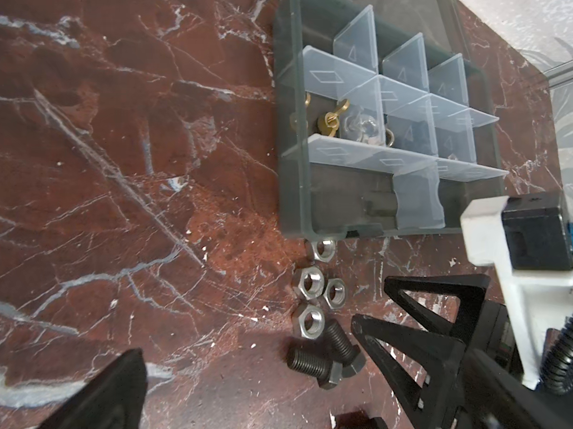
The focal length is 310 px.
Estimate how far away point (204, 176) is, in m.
0.232
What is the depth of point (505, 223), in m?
0.156
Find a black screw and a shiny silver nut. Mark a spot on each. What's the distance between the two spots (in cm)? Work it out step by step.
Black screw: at (303, 362), depth: about 23.7 cm
Shiny silver nut: at (309, 315), depth: about 26.0 cm
Difference across the image: about 2.5 cm
Depth difference = 26.0 - 23.7 = 2.3 cm
Total distance = sqrt(difference across the image^2 + depth difference^2) = sqrt(2.5^2 + 2.3^2) = 3.4 cm
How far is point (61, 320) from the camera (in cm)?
17.4
